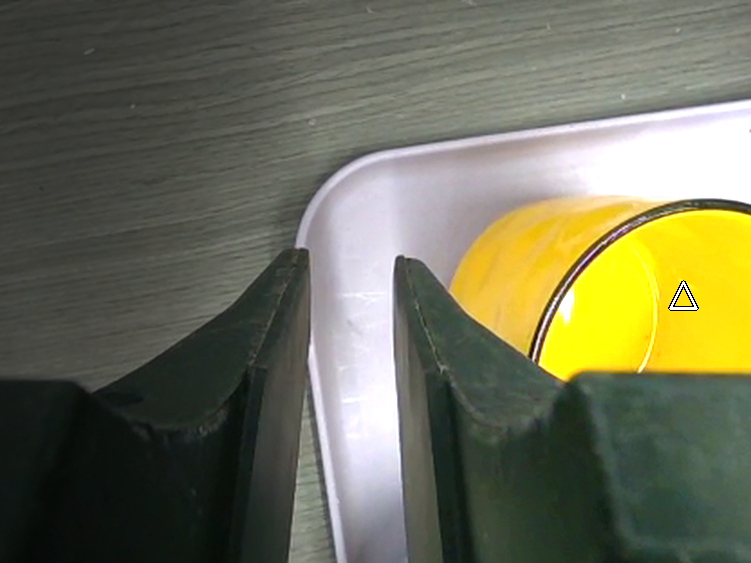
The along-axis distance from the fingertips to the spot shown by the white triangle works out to 3.6 centimetres.
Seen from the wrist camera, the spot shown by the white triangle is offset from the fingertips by 10.7 centimetres right.
